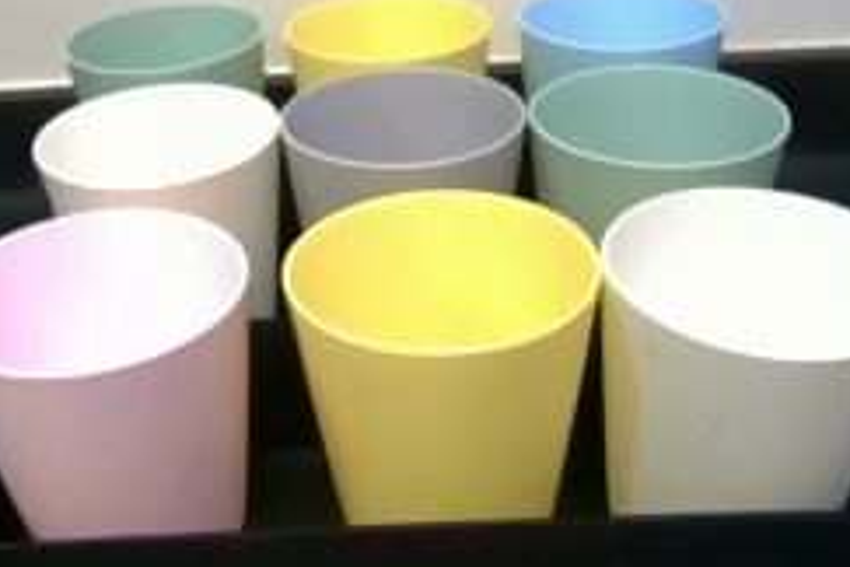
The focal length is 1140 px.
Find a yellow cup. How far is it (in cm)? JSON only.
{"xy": [438, 281], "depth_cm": 30.6}
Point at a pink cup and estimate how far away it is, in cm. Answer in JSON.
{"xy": [89, 327], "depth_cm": 29.1}
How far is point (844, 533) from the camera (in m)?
0.262
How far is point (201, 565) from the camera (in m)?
0.267
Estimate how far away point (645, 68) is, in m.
0.359
